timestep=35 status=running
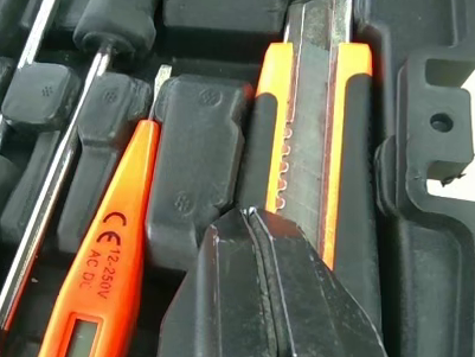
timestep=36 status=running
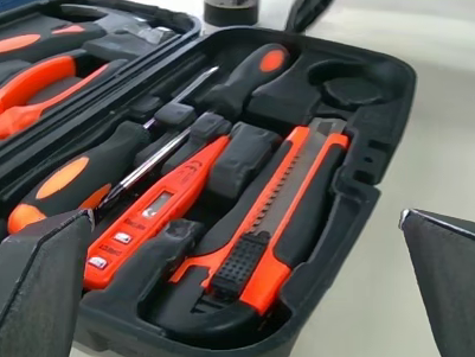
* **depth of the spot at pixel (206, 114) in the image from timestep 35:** 114mm.
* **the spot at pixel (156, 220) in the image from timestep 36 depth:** 181mm.
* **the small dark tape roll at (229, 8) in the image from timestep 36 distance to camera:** 366mm.
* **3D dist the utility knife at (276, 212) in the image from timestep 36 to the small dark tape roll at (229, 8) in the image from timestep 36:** 232mm.
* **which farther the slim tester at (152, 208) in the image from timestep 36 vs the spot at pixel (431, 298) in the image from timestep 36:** The slim tester at (152, 208) in the image from timestep 36.
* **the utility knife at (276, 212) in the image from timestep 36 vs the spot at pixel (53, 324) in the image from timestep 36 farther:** The utility knife at (276, 212) in the image from timestep 36.
